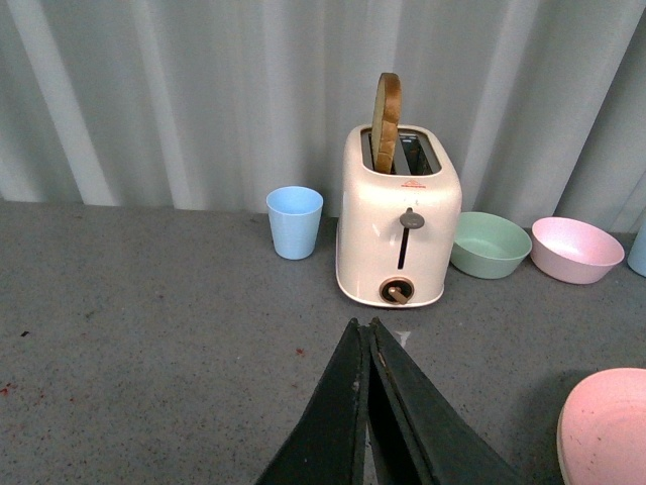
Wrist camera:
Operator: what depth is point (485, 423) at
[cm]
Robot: 38.3 centimetres.
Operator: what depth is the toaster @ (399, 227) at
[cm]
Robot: 42.7 centimetres.
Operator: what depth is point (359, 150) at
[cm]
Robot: 49.4 centimetres.
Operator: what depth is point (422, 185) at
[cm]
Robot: 42.3 centimetres.
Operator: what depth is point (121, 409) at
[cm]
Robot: 37.9 centimetres.
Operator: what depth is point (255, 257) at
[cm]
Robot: 58.9 centimetres.
